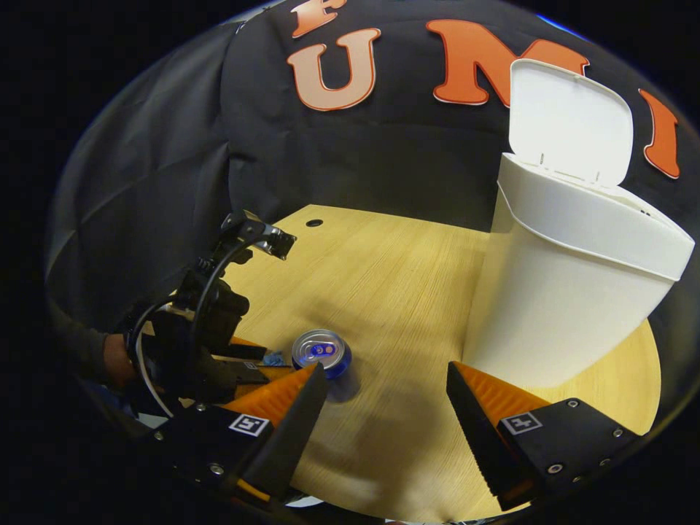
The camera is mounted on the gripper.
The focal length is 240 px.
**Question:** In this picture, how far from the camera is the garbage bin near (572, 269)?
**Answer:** Around 100 millimeters

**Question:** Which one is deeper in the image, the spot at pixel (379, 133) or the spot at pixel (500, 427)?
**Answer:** The spot at pixel (379, 133)

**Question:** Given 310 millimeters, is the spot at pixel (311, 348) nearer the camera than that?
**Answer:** Yep

